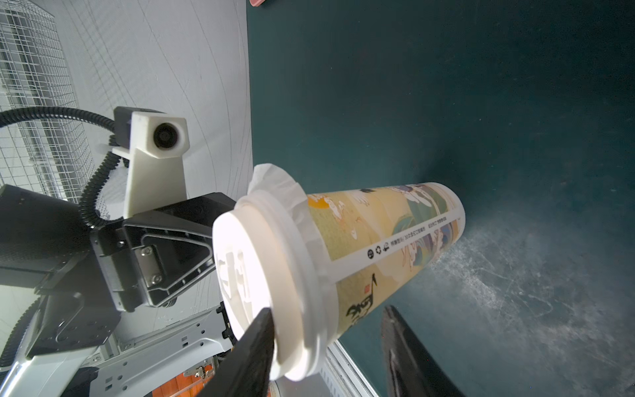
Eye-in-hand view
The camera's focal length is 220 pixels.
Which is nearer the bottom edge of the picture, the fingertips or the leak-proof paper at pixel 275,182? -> The fingertips are nearer the bottom of the picture than the leak-proof paper at pixel 275,182.
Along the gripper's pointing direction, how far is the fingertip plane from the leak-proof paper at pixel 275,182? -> 0.036 meters more.
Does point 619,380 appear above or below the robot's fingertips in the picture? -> In the picture, point 619,380 is below the robot's fingertips.
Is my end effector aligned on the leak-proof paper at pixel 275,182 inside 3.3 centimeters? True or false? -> false
